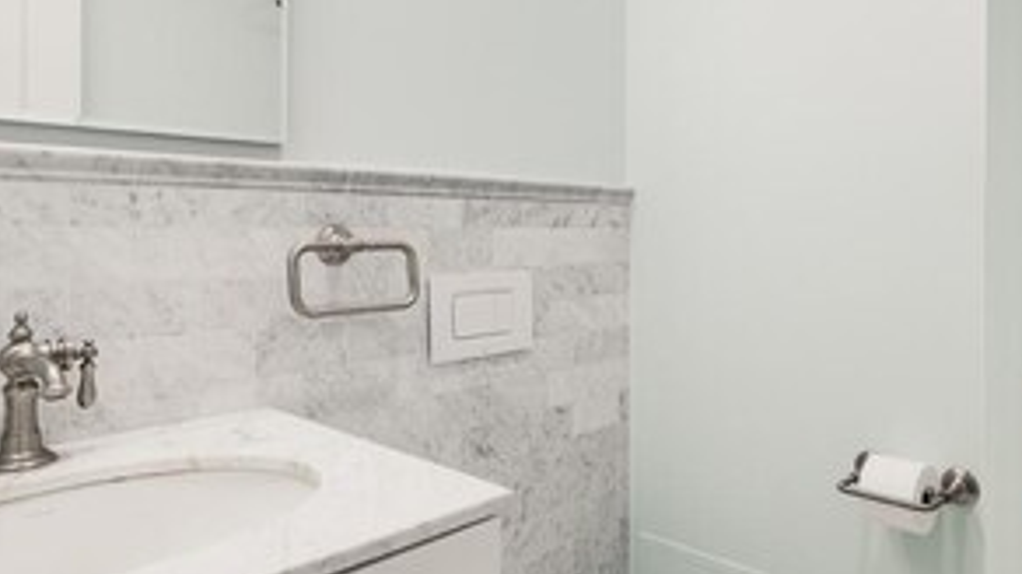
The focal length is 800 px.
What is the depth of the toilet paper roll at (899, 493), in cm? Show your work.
Opposite edges: (847, 485), (933, 485)
Physical size ≈ 14.6 cm
Size in pixels = 933 - 847 = 86 px
Distance from the camera = focal length × physical size / size in pixels = 800 × 14.6 / 86 = 135.8 cm
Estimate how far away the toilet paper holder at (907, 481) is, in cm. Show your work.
Opposite edges: (844, 474), (978, 498)
Physical size ≈ 22.8 cm
Size in pixels = √((978 - 844)² + (498 - 474)²) = 136 px
Distance from the camera = focal length × physical size / size in pixels = 800 × 22.8 / 136 = 134.1 cm
